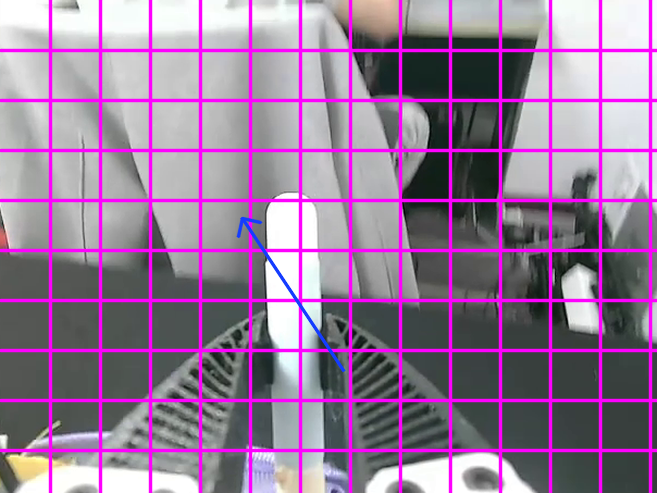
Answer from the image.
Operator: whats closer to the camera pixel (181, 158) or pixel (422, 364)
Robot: Of pixel (422, 364) and pixel (181, 158), the one nearer the lens is pixel (422, 364).
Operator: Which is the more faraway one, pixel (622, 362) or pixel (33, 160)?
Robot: As for pixel (622, 362) and pixel (33, 160), the farther away is pixel (33, 160).
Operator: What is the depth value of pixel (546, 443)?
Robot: Pixel (546, 443) is at a depth of 367 millimetres.
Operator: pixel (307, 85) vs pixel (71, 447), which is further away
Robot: Of the two, pixel (307, 85) and pixel (71, 447), the farther is pixel (307, 85).
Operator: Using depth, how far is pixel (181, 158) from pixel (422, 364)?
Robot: The actual distance between pixel (181, 158) and pixel (422, 364) is close to 368 millimetres.
